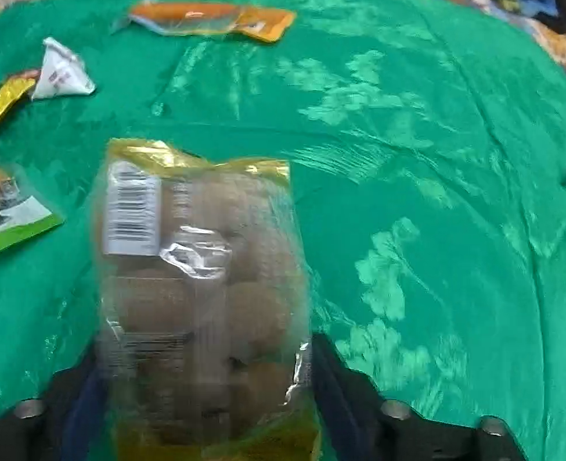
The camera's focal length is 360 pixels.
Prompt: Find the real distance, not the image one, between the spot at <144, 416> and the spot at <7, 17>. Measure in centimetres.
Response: 61.5cm.

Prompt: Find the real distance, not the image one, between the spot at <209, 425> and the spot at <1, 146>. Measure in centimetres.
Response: 24.8cm.

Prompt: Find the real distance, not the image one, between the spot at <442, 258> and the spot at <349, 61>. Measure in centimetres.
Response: 17.8cm.

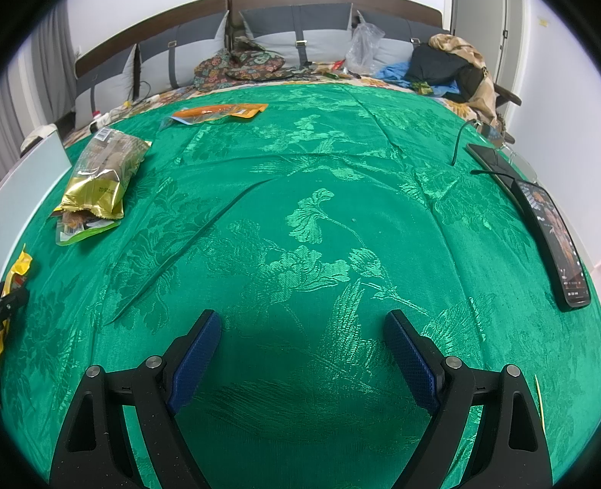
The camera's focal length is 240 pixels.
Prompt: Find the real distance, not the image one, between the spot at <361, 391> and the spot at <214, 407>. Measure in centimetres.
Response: 7.1cm.

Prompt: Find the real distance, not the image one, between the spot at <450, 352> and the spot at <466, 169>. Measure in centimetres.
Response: 21.7cm.

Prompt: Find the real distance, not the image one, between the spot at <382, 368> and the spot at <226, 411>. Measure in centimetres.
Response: 7.9cm.

